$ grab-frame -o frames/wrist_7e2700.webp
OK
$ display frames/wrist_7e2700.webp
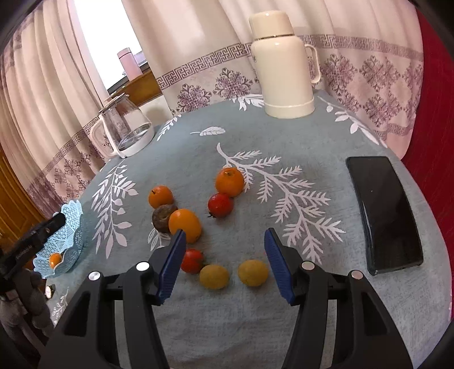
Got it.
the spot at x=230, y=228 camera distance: 7.9 inches
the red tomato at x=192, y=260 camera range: 6.5 inches
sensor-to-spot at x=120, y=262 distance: 8.3 inches
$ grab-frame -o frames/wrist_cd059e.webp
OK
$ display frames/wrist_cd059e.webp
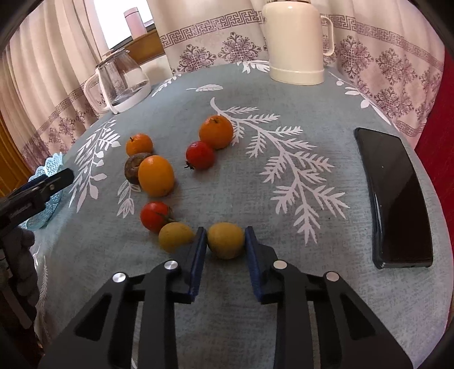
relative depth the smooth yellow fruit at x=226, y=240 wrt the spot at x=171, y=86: -12.4 inches
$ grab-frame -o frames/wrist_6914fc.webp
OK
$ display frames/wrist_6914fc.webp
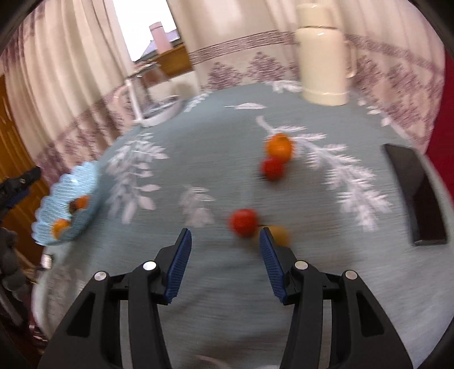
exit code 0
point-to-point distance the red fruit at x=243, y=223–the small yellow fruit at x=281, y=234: 1.4 inches
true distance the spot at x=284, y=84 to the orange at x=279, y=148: 14.7 inches
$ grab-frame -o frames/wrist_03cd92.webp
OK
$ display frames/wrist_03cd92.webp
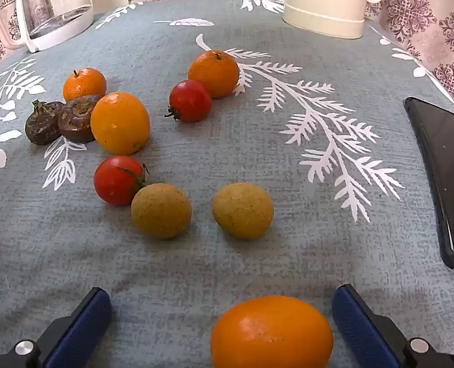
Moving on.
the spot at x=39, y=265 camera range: 4.5 inches
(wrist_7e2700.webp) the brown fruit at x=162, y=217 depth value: 8.7 inches
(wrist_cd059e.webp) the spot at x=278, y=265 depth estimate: 2.9 inches
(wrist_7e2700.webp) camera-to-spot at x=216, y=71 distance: 19.9 inches
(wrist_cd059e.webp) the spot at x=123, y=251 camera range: 5.4 inches
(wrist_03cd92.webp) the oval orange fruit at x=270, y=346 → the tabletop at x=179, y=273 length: 2.2 inches
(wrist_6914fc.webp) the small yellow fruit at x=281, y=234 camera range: 5.3 inches
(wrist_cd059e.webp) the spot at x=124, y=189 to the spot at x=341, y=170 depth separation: 2.1 inches
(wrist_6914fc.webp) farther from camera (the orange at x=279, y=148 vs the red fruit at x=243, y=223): The orange
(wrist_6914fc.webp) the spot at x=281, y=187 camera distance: 7.5 inches
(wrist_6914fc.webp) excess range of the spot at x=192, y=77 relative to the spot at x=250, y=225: 17.3 inches
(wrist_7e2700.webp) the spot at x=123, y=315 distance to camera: 5.7 inches
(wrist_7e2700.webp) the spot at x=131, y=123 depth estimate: 19.0 inches
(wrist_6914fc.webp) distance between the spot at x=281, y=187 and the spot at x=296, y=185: 0.7 inches
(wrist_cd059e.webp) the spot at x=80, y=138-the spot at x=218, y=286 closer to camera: The spot at x=218, y=286
